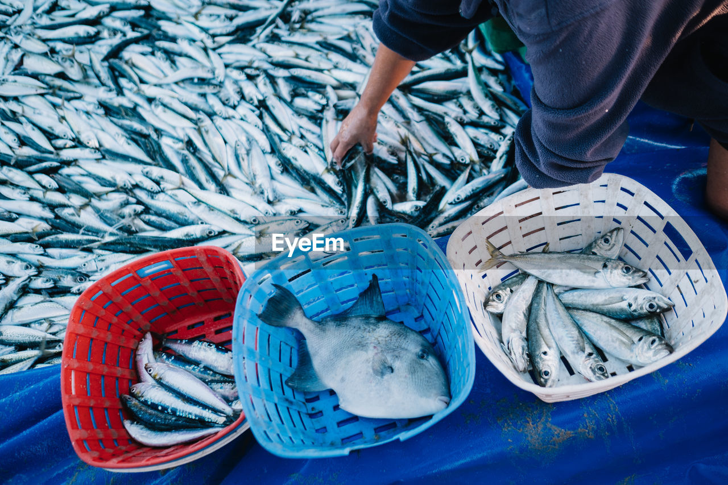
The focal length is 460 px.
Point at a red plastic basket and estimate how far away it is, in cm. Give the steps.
Position in the image: (117, 338)
Endpoints: (85, 460), (198, 246)
Span in pixels = √((198 − 85)² + (460 − 246)²) = 242 px
Real span ≈ 33.1 cm
Distance from the camera = focal length × real span ÷ span in pixels = 460 × 33.1 ÷ 242 = 62.9 cm
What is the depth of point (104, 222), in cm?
86.7
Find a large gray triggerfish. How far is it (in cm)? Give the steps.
Position in the image: (363, 357)
Endpoints: (264, 308), (449, 401)
Span in pixels = √((449 − 264)² + (401 − 308)²) = 207 px
Real span ≈ 26.0 cm
Distance from the camera = focal length × real span ÷ span in pixels = 460 × 26.0 ÷ 207 = 57.8 cm
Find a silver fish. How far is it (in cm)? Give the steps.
Position in the image: (571, 269)
Endpoints: (483, 263), (648, 279)
Span in pixels = √((648 − 483)² + (279 − 263)²) = 166 px
Real span ≈ 23.5 cm
Distance from the camera = focal length × real span ÷ span in pixels = 460 × 23.5 ÷ 166 = 65.1 cm
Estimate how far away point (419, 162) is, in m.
0.891
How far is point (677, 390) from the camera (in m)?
0.595
